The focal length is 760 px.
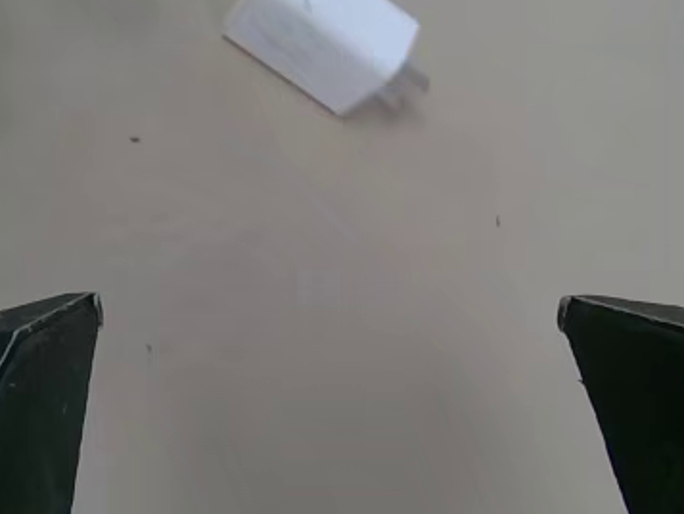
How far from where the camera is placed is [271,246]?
219 millimetres

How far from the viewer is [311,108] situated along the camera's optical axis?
237 mm

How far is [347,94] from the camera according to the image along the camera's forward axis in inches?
9.34

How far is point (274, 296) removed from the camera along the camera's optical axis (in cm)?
21.6

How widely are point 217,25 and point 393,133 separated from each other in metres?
0.068

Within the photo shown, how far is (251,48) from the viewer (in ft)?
0.744

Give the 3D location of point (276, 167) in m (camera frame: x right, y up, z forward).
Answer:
(-0.020, 0.027, 0.227)

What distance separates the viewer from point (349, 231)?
0.771 ft

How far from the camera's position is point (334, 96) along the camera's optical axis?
9.34 inches

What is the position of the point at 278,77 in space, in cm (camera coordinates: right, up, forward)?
(-2.0, 5.6, 23.3)

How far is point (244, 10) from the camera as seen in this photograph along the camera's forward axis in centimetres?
21.7

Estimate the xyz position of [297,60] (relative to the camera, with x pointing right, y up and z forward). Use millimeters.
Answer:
(-14, 60, 229)

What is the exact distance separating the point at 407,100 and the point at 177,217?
95mm

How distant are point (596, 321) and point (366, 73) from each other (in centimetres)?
14.9

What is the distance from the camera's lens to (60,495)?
83mm

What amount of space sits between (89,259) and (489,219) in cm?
13.7

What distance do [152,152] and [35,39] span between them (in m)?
0.043
